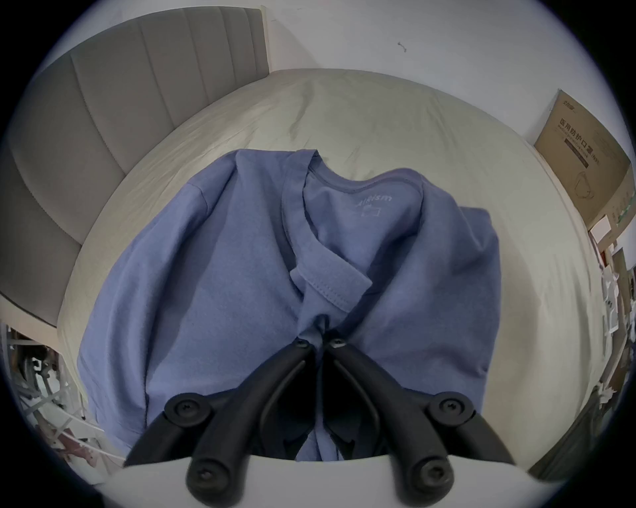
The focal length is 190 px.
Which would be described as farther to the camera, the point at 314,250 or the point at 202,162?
the point at 202,162

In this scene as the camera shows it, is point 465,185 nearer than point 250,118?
Yes

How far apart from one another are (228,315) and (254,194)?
0.093 m

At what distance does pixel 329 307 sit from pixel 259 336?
0.149 feet

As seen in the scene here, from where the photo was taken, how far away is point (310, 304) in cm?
10.3

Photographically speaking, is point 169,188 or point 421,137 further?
point 421,137

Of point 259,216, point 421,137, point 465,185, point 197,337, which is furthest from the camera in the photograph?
point 421,137

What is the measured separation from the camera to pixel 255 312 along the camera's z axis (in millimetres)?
106

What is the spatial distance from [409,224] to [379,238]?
31 mm

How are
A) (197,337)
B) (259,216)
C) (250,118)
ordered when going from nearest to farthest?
(197,337)
(259,216)
(250,118)

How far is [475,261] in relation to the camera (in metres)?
0.118

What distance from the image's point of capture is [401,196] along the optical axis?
120 millimetres

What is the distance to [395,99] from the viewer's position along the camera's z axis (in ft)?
1.026

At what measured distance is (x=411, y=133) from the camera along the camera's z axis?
0.719 ft

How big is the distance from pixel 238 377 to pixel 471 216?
230 millimetres

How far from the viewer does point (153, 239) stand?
0.114 meters

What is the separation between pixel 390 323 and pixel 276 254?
0.082m

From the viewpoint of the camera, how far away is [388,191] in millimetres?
125

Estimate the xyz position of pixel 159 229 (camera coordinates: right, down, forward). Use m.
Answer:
(-0.132, -0.021, 0.119)

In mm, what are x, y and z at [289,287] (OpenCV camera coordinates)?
(-17, 19, 111)

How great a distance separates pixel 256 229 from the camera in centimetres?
12.8

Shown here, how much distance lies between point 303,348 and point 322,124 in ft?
0.872

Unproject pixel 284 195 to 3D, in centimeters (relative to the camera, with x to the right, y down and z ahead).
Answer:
(-2.7, -4.7, 14.1)
